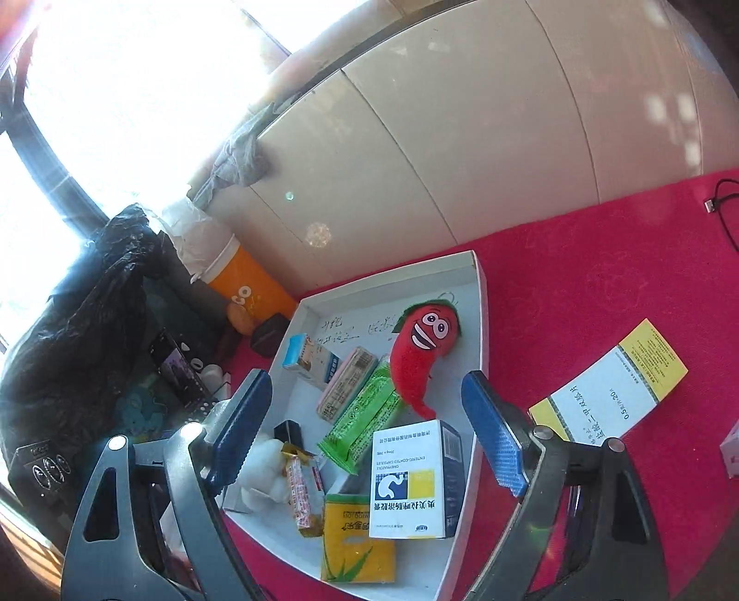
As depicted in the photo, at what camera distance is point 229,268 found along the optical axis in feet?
1.201

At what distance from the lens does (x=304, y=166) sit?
308 millimetres

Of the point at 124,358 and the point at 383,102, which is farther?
the point at 124,358

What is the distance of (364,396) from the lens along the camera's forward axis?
0.227 metres

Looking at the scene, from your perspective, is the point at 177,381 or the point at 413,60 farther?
the point at 177,381

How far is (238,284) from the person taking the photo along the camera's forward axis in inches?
15.07

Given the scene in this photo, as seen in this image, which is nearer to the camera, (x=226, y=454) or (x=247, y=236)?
(x=226, y=454)

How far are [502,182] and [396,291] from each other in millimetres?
178

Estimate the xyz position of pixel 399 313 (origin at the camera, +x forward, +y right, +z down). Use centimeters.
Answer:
(32.7, 3.9, 1.3)

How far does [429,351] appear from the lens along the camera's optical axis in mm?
208

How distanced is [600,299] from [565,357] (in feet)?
0.211

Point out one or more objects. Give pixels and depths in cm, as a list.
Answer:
- red chili plush (420, 356): 20.4 cm
- green packet (365, 421): 21.0 cm
- yellow snack bar (300, 486): 18.7 cm
- orange cup (250, 287): 39.4 cm
- pink box (344, 389): 24.3 cm
- yellow-green packet (358, 541): 14.6 cm

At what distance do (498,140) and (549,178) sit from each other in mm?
72

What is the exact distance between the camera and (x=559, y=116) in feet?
0.612

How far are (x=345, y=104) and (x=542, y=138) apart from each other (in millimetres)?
205

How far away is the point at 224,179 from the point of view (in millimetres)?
332

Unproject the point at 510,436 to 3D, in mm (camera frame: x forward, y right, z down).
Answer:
(70, 43, 40)

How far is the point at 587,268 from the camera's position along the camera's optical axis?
0.208 meters
